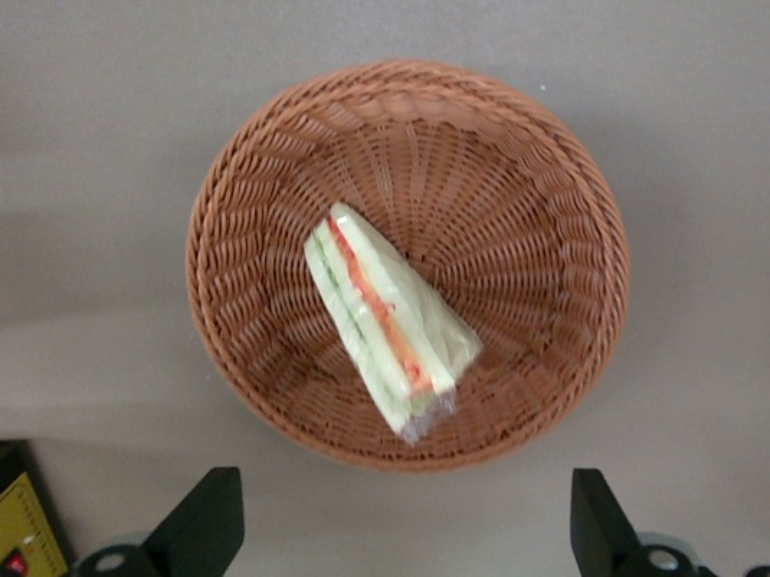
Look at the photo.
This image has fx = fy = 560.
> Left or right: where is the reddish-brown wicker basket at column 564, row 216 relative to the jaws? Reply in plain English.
For alignment with the reddish-brown wicker basket at column 564, row 216, the direction of travel is right.
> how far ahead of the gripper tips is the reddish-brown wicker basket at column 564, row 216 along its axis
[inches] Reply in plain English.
The axial distance from the jaws to the reddish-brown wicker basket at column 564, row 216 is 9.0 inches.
